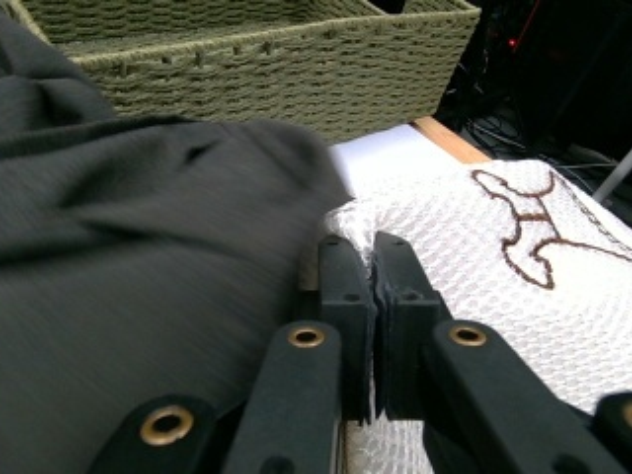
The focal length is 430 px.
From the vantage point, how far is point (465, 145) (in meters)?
0.489

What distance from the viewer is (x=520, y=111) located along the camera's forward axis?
169.4cm

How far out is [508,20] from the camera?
5.491ft

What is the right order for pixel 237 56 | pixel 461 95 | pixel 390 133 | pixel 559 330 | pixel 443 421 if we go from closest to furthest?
pixel 443 421 → pixel 559 330 → pixel 237 56 → pixel 390 133 → pixel 461 95

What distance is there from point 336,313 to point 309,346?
0.040 ft

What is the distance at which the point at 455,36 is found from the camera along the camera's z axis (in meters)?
0.413

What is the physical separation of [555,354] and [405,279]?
12.4 cm

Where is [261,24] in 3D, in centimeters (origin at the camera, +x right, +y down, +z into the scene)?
(-7.0, -27.6, 55.7)

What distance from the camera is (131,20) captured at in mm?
461

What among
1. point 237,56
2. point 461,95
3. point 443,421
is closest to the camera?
point 443,421

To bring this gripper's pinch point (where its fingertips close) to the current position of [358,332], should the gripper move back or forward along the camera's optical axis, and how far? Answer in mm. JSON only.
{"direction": "back", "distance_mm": 34}

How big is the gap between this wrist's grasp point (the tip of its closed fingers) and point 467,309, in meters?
0.082

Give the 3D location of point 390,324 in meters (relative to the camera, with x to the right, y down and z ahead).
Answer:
(0.014, 0.016, 0.079)

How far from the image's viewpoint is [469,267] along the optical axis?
6.96 inches

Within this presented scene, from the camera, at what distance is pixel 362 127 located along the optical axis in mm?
426

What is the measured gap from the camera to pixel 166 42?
48.2cm

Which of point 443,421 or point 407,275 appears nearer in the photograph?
point 443,421

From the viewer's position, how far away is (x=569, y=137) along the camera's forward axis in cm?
177.8

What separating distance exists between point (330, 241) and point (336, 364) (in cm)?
5.3

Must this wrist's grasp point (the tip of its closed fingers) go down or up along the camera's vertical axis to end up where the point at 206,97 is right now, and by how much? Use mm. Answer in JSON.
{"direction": "up", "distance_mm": 99}

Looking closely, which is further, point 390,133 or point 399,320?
point 390,133

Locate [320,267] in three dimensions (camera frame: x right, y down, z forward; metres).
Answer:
(0.001, 0.007, 0.093)

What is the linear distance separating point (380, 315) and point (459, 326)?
0.062 ft

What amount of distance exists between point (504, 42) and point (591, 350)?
6.177 ft

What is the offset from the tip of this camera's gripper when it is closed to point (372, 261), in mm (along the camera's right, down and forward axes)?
(3, 0, -4)

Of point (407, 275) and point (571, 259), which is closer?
point (407, 275)

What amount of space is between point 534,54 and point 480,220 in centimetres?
178.5
